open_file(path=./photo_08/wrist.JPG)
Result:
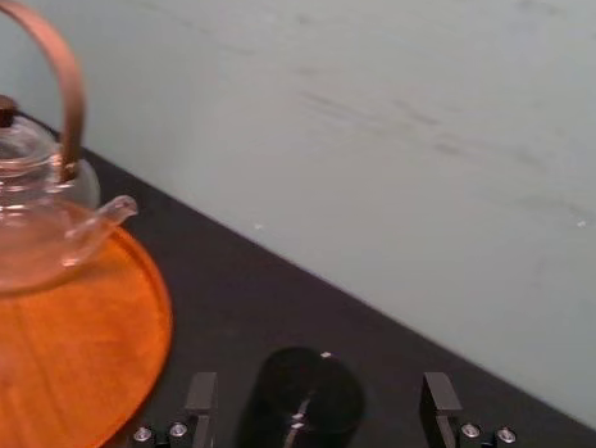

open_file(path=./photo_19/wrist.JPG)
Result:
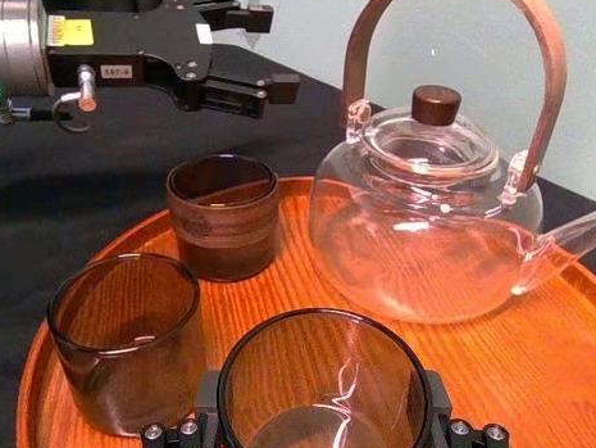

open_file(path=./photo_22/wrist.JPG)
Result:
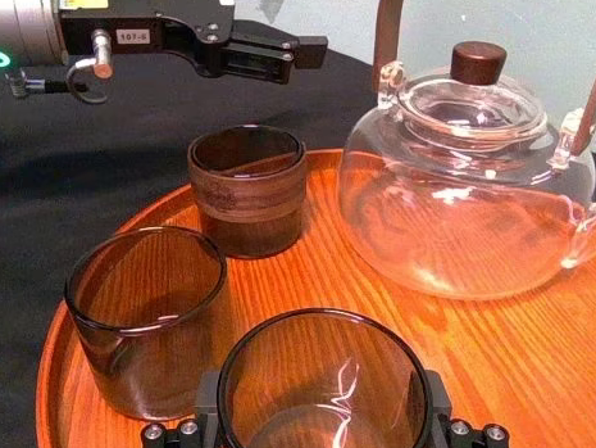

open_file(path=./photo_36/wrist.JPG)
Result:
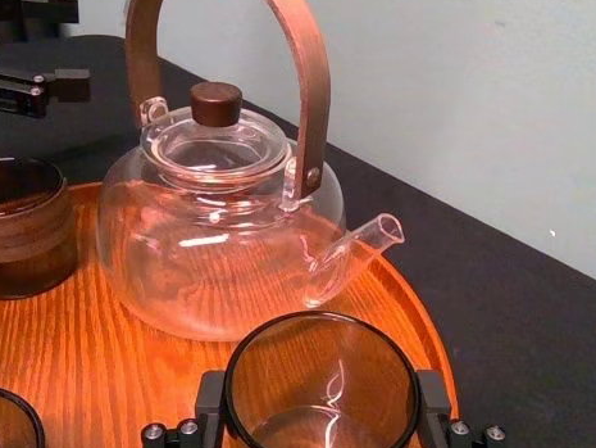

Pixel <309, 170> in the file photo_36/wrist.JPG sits 23.9 cm from the camera.
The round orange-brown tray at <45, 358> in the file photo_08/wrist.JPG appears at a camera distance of 31.8 cm.
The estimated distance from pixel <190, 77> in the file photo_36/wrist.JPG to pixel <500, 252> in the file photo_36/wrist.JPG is 45.6 cm.
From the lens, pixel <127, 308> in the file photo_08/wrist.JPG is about 38.1 cm away.
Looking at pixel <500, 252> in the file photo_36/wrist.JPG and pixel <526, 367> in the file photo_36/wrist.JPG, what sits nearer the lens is pixel <526, 367> in the file photo_36/wrist.JPG.
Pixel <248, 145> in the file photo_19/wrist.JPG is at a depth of 51.3 cm.
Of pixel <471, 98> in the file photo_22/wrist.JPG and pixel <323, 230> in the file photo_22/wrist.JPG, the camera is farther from pixel <323, 230> in the file photo_22/wrist.JPG.
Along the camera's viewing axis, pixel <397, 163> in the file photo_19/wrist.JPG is 27.7 cm out.
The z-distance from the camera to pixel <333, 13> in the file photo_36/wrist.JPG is 46.6 cm.
